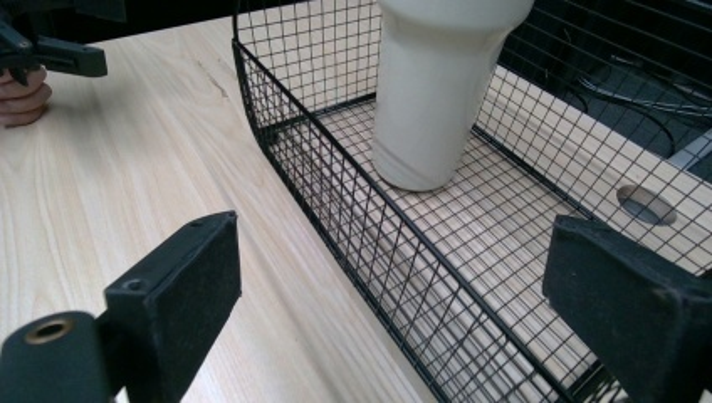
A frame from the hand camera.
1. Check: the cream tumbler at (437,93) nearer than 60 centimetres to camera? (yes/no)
yes
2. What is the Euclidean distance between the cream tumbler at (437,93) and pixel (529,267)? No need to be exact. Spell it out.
fifteen centimetres
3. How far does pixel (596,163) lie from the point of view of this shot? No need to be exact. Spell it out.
thirty-six centimetres
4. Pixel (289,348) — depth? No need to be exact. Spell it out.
twenty-three centimetres
